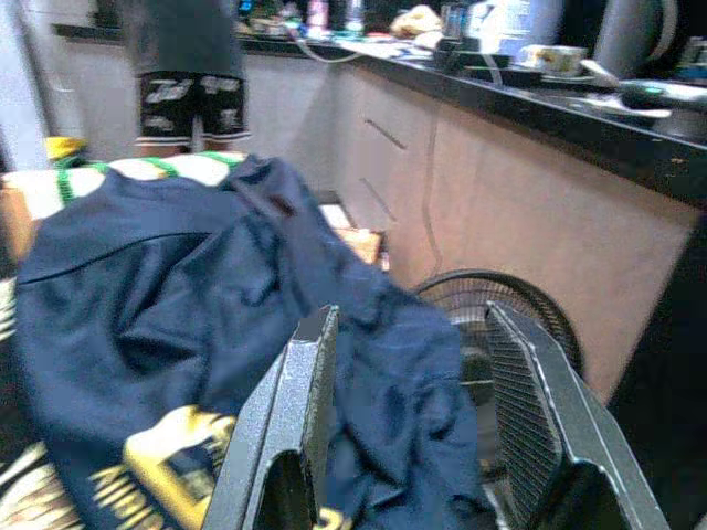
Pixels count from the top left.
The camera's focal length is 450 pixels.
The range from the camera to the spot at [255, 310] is 29.4 cm.
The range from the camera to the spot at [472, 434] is 27.0 cm.
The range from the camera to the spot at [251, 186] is 38.8 cm.
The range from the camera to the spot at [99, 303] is 26.8 cm.
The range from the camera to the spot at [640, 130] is 52.2 cm.
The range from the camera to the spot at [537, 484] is 7.2 cm.
